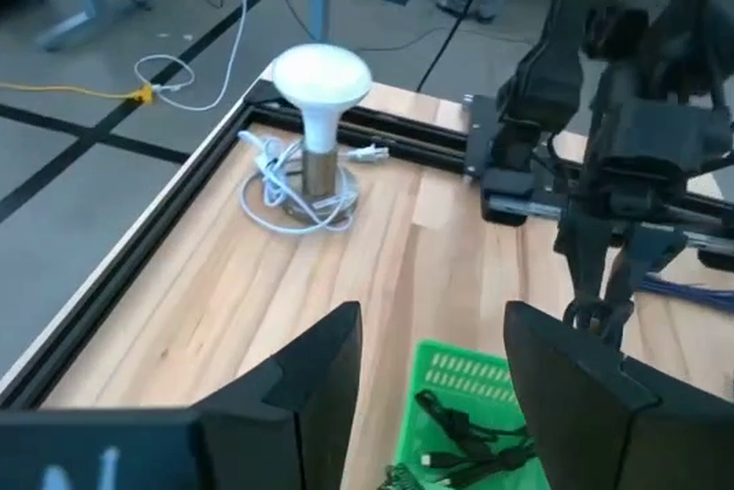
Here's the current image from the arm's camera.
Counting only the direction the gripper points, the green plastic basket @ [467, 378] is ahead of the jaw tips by 0.230 metres.
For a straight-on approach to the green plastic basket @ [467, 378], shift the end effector 0.051 metres right and 0.185 metres down.
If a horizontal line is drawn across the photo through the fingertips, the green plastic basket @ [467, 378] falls below it.
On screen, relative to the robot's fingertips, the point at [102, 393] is lower.
